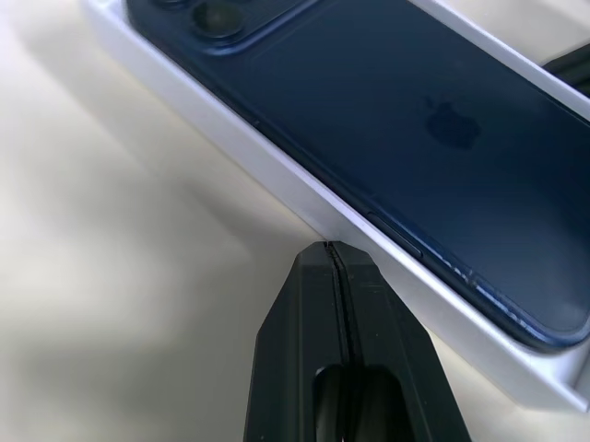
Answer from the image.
Using depth, how far is the point at [269, 349] from the point at [358, 260]? -> 1.1 inches.
The point at [232, 110] is how far from the camera? -> 3.7 inches.
Of the point at [507, 54] and the point at [506, 354], is the latter farther from the camera? -> No.
depth from camera for the point at [44, 88] -> 4.3 inches.
